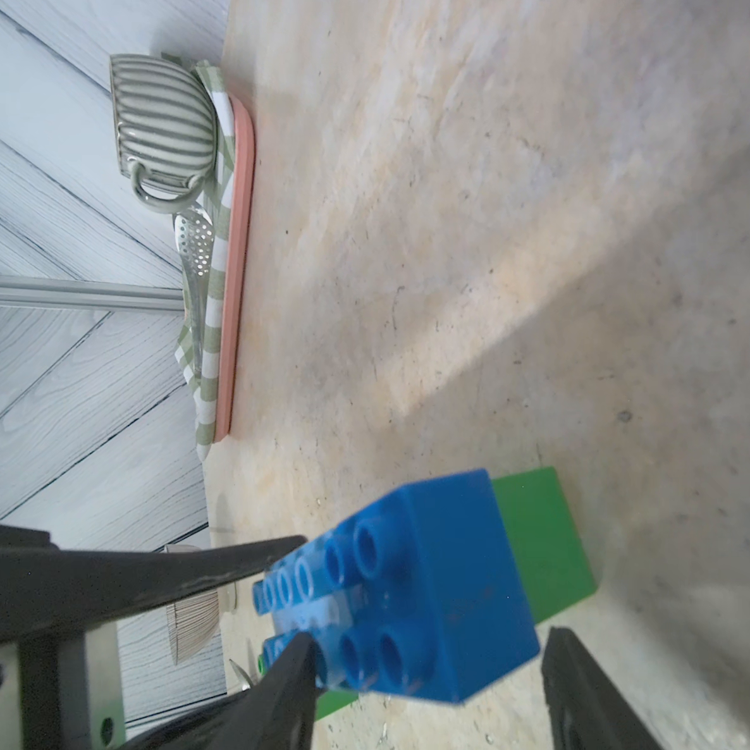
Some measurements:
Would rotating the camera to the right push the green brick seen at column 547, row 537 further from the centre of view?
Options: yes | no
no

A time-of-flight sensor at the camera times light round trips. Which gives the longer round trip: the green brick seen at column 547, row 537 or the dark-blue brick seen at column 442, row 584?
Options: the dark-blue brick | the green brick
the green brick

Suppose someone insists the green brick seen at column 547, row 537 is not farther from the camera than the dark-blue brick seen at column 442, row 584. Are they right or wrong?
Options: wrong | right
wrong

